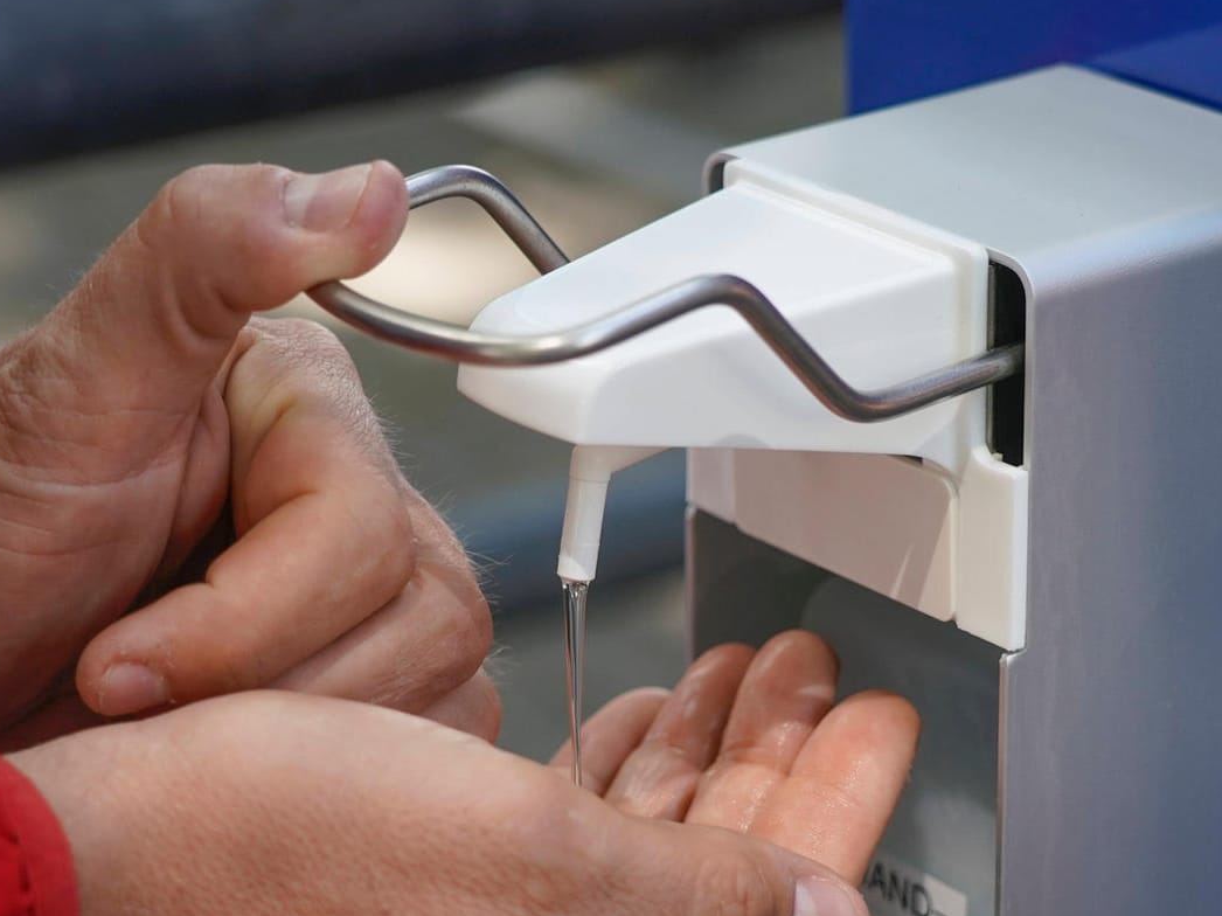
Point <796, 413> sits 64.2 cm from the camera.
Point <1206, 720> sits 69.8 cm from the camera.
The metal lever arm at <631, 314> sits 59.9 cm from the camera.
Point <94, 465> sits 73.6 cm from the camera.
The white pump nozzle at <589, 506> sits 65.5 cm from the camera.
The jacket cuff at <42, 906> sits 62.3 cm from the camera.
